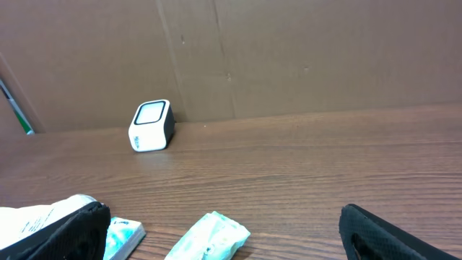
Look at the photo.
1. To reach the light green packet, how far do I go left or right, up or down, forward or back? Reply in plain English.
Head 21 millimetres to the left, 156 millimetres down and 116 millimetres forward.
